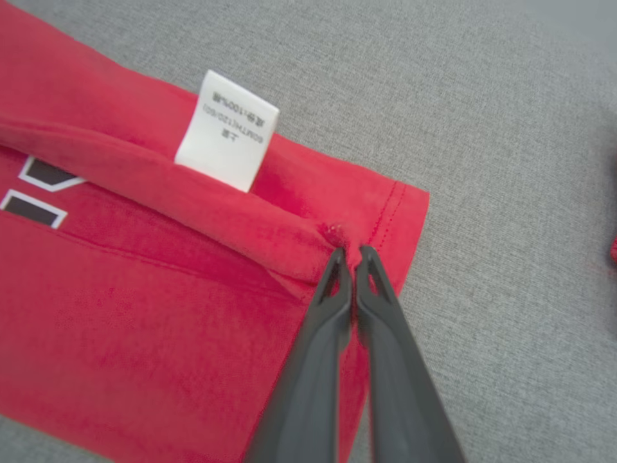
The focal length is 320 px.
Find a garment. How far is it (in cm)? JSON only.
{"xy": [91, 302], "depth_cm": 12.6}
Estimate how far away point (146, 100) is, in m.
0.144
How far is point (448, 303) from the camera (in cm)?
15.3
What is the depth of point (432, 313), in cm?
15.0
